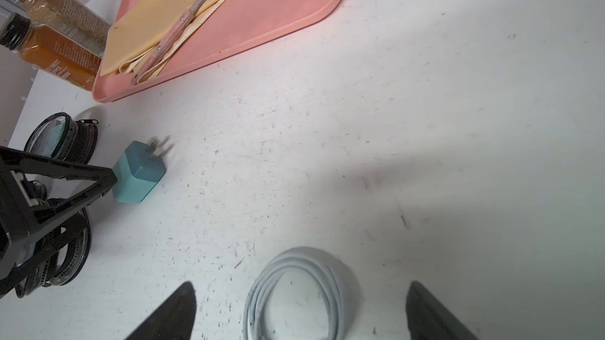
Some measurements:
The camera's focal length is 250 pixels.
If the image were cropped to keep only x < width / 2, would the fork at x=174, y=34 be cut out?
No.
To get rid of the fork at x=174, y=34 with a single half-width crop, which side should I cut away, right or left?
Left.
